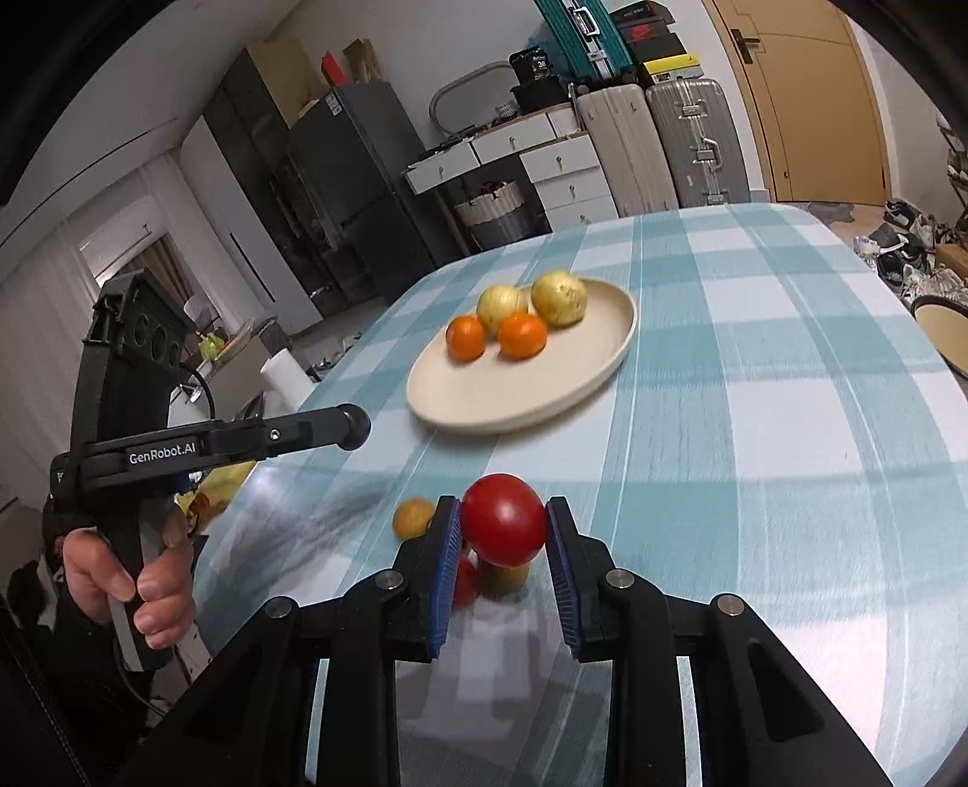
1. If two balls were rolled at equal speed straight from the camera, one to the red tomato at (502, 514) and one to the brown round fruit at (411, 517), which object would be hit later, the brown round fruit at (411, 517) or the red tomato at (502, 514)?
the brown round fruit
2. Sorting objects by depth in ascending order, with depth measured from the camera, which comes first, the brown round fruit at (411, 517) or the red tomato at (502, 514)?
the red tomato
